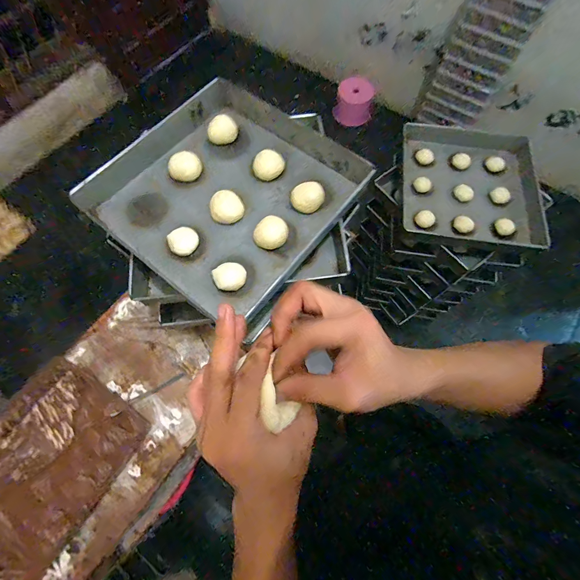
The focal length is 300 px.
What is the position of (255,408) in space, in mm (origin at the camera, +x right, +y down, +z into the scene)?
(-25, 86, 222)

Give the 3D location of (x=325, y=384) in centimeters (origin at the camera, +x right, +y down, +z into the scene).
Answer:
(2.7, 7.3, 23.4)

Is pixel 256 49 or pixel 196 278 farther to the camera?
pixel 256 49

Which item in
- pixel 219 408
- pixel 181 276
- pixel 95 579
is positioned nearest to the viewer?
pixel 219 408

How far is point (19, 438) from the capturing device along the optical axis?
690mm

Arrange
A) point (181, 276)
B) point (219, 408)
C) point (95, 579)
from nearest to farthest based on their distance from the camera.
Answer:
point (219, 408)
point (181, 276)
point (95, 579)

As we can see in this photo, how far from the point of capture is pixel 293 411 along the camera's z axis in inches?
9.50

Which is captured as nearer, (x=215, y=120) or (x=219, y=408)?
(x=219, y=408)

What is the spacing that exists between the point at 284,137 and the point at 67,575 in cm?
100.1

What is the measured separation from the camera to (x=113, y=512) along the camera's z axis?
0.652 meters

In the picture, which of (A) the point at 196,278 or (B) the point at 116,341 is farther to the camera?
(B) the point at 116,341

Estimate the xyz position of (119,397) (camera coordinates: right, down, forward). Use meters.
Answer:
(-0.401, 0.252, 0.714)

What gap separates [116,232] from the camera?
581mm

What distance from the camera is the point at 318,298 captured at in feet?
0.825

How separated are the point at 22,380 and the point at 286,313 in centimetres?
81.6

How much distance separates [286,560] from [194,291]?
420mm

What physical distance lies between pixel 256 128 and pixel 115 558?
97.6 cm

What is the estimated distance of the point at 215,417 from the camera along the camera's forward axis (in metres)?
0.220

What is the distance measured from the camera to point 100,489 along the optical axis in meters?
0.648

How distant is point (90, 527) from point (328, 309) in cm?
76.4

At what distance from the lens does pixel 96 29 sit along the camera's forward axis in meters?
0.915

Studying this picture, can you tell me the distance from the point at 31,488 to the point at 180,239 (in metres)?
0.639

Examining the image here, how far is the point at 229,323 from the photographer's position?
23.6 cm
